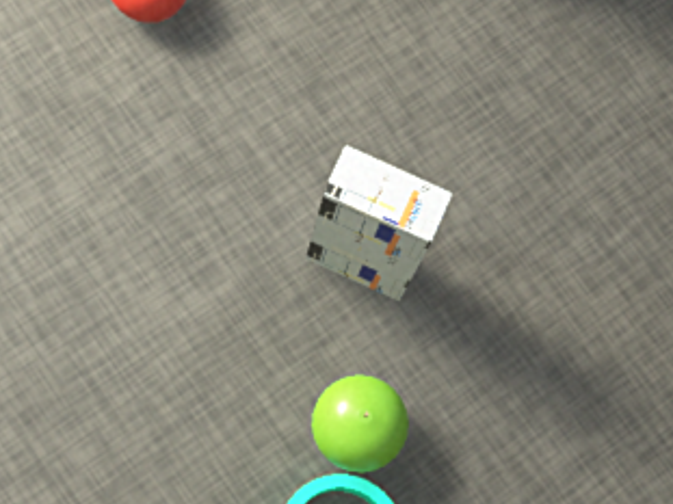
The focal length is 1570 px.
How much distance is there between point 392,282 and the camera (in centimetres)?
122.3

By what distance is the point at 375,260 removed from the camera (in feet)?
3.909

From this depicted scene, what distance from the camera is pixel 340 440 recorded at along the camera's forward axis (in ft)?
3.827

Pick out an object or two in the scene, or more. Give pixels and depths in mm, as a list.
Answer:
- box [375,223]: 1114 mm

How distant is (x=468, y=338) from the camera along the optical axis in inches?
49.62

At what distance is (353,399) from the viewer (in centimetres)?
117.0

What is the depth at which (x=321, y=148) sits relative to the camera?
50.90 inches

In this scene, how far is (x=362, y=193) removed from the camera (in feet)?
3.619
